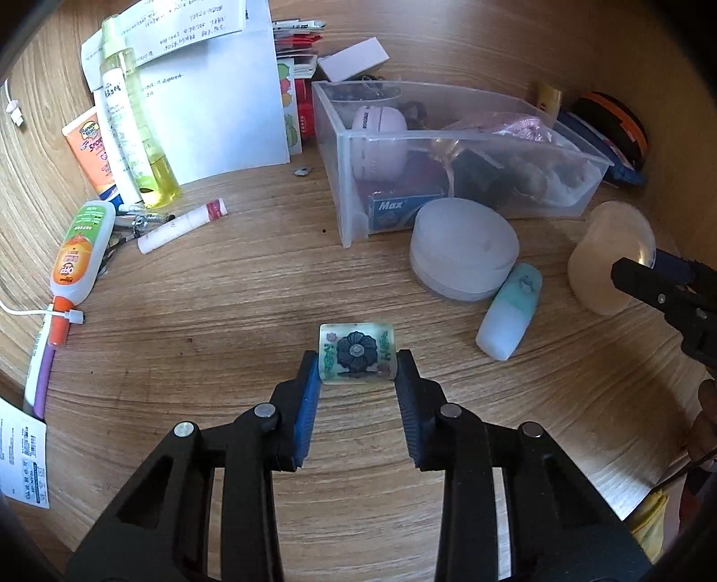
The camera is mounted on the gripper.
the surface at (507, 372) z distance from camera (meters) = 0.12
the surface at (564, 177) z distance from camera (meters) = 0.16
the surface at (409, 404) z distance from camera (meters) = 0.08
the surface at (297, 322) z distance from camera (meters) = 0.14
